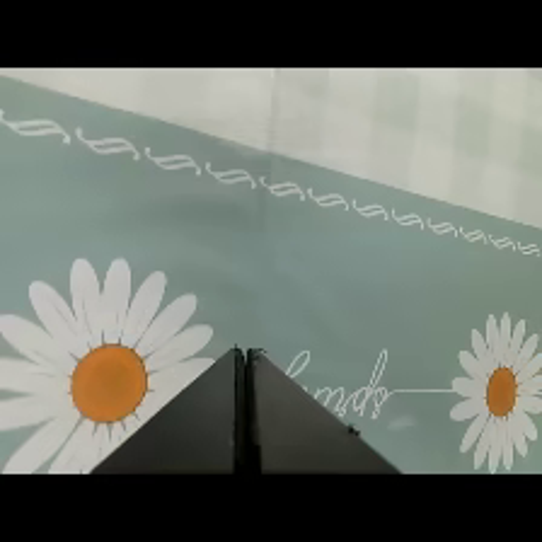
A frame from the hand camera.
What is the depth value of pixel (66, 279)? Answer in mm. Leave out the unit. 272
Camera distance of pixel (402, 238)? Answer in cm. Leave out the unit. 39.4
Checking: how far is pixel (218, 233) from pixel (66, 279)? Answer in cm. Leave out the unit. 8.6
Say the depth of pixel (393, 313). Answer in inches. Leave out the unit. 15.4
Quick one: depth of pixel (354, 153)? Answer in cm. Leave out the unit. 36.8
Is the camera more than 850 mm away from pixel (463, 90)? no
